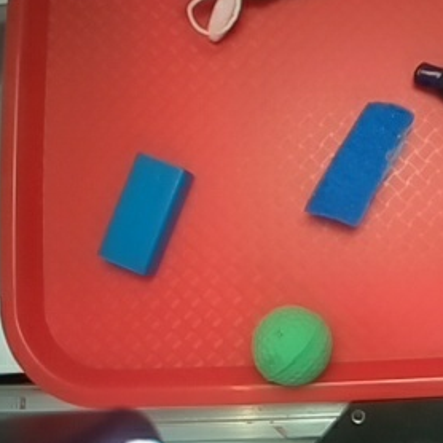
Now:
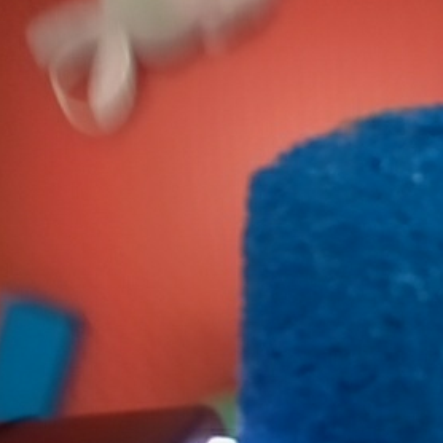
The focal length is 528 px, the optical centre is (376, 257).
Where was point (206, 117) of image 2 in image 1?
[288, 41]
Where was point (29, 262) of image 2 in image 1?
[156, 137]
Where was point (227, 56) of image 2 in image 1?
[304, 3]
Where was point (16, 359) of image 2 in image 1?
[143, 199]
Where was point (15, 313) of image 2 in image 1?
[145, 167]
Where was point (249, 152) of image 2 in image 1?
[317, 64]
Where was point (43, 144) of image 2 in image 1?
[174, 58]
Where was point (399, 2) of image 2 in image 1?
out of view
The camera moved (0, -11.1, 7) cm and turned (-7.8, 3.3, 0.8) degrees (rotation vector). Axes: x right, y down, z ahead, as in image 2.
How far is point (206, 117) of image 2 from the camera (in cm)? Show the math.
In image 1: (288, 41)
Lens distortion: small
Corrected for the turn = (288, 41) rotated by (7.8, -3.3, -0.8) degrees = (245, -50)
Parallax in y = -50 - 117 = -167 px
Pixels from centre = -50 - 257 = -307 px
Depth = (focal length · move down - pixels from centre · move ahead) / parallax = (528 · (-11.1) - (-307) · 7) / (-167) = (-5860.8 - (-2149)) / (-167) = -3711.8 / (-167) = 22.2 cm
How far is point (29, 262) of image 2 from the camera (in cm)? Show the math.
In image 1: (156, 137)
Lens distortion: too large to triangulate
Depth ≈ 21.6 cm
